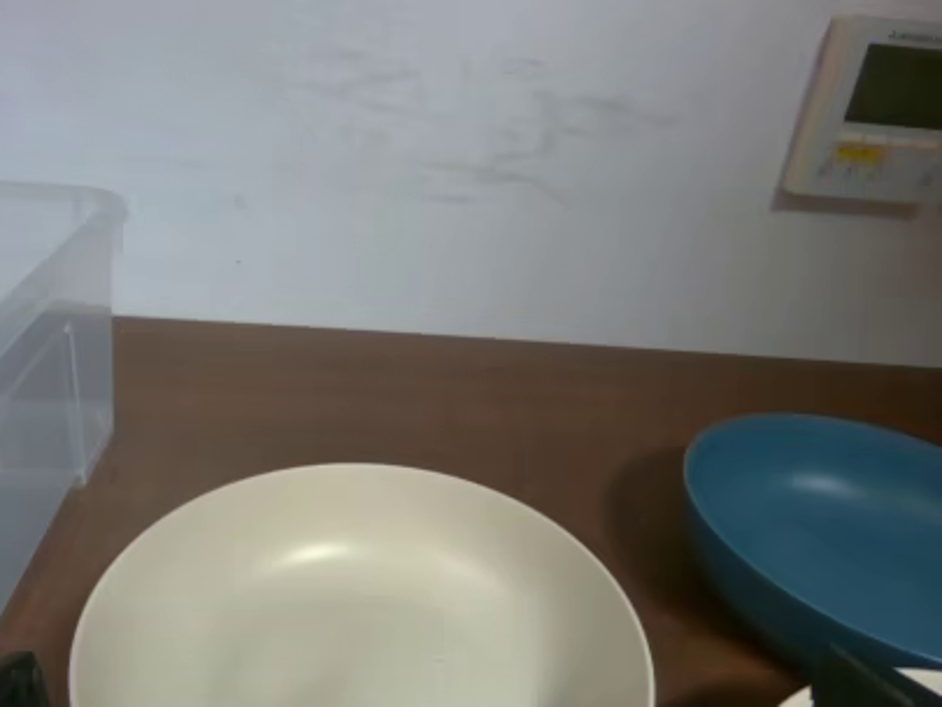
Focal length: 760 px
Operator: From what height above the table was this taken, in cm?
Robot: 24.8 cm
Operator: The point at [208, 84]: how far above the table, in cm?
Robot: 17.8 cm
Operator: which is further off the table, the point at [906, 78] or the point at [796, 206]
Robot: The point at [906, 78]
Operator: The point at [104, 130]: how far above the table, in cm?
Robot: 14.1 cm
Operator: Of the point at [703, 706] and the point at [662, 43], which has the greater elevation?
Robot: The point at [662, 43]
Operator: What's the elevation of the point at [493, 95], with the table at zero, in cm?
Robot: 18.7 cm
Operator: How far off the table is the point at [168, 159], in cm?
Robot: 12.4 cm
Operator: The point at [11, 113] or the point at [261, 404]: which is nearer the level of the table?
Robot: The point at [261, 404]
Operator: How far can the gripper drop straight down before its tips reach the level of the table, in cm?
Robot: 17.2 cm
